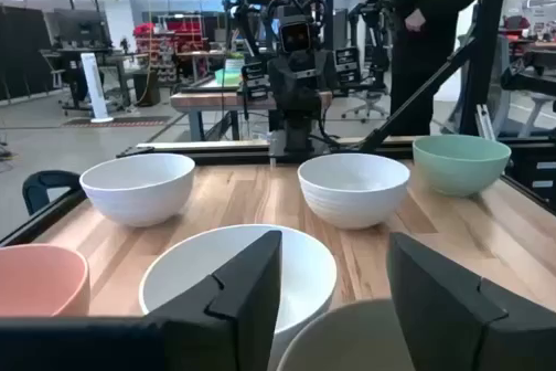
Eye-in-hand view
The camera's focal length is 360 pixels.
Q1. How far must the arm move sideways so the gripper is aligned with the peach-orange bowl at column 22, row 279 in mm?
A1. Left 268 mm.

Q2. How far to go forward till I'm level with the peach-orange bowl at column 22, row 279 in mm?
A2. 174 mm.

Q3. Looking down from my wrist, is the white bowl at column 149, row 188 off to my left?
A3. Yes.

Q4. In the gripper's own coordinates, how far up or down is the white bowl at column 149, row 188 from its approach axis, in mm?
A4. Down 99 mm.

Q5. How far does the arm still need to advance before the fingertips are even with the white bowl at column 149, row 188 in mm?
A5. 325 mm.

